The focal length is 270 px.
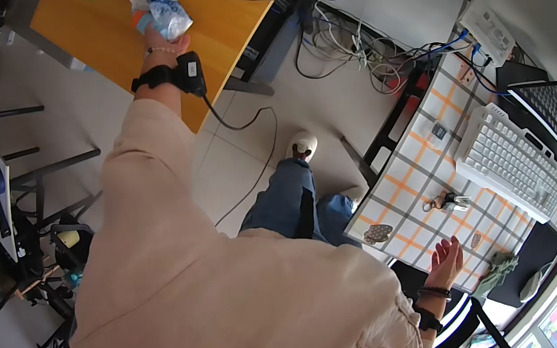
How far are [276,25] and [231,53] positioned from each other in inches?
9.71

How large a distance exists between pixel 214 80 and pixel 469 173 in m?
0.554

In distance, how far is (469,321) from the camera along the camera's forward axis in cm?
68.5

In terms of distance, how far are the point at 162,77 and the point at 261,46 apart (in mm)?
387

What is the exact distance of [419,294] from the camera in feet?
1.384

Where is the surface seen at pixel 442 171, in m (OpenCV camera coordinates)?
(0.335, -0.002, 0.482)

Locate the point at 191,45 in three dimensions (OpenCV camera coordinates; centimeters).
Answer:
(-16.6, -24.3, 45.5)

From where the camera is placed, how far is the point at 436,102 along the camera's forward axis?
44.7 centimetres

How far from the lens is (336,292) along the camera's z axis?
9.00 inches

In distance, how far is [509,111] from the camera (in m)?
0.395

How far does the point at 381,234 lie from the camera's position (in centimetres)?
53.3

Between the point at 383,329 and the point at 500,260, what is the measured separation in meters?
0.536

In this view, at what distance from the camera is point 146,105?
0.322m

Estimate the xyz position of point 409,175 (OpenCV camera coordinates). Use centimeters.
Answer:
(26.1, 0.5, 49.7)

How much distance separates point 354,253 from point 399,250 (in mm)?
307

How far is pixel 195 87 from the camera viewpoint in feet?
1.182

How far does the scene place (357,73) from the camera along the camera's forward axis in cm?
105.4
